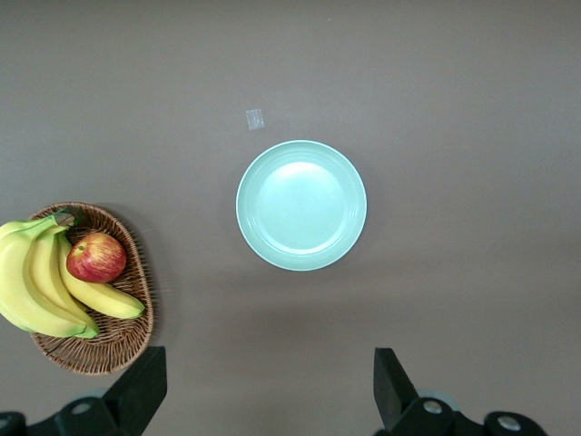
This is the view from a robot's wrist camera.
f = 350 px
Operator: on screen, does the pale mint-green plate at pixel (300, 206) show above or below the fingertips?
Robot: Above.
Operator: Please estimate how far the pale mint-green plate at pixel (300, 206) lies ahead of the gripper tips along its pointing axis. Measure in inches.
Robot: 15.5 inches.
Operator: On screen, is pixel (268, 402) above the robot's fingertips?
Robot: No.
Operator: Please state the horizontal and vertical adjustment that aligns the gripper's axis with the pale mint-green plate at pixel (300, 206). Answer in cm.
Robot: Right 2.1 centimeters, then up 5.2 centimeters.
